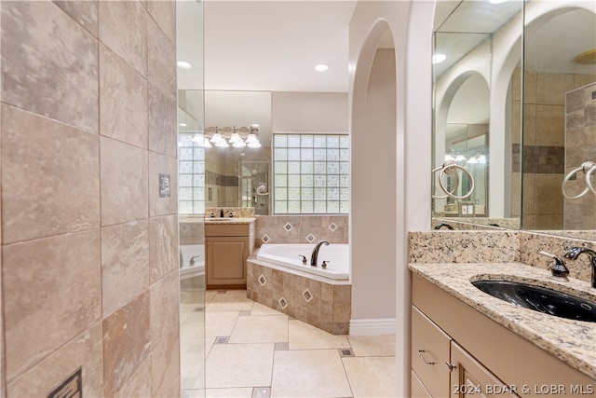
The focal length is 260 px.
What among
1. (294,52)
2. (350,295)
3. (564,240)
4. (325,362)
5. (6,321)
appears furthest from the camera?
(294,52)

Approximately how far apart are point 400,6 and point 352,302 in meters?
2.18

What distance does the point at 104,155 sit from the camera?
67cm

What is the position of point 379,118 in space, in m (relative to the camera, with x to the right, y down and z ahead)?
(0.73, -0.72, 2.33)

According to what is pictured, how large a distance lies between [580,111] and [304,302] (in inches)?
91.8

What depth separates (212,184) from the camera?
12.7 ft

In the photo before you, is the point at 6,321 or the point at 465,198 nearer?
the point at 6,321

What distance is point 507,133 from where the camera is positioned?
1.55m

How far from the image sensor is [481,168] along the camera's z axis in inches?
65.7

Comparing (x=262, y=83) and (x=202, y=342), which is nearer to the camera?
(x=202, y=342)

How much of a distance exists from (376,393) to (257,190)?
2.98 m

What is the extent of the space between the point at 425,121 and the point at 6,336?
5.19 feet

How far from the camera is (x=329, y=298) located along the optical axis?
7.72ft

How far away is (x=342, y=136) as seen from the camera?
4.11 metres

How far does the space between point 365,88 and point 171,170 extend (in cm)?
187

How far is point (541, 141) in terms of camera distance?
1.33 meters

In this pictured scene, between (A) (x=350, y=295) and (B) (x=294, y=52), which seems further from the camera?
(B) (x=294, y=52)

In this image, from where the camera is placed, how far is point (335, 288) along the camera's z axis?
7.63 ft

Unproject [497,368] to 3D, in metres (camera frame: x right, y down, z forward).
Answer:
(0.57, 0.48, 0.74)

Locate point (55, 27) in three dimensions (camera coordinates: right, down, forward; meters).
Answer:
(-0.50, -0.35, 0.53)

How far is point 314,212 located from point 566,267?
3.21 m

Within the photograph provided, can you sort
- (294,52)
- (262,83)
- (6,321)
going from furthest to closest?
1. (262,83)
2. (294,52)
3. (6,321)

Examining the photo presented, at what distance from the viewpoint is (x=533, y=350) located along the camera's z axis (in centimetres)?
64
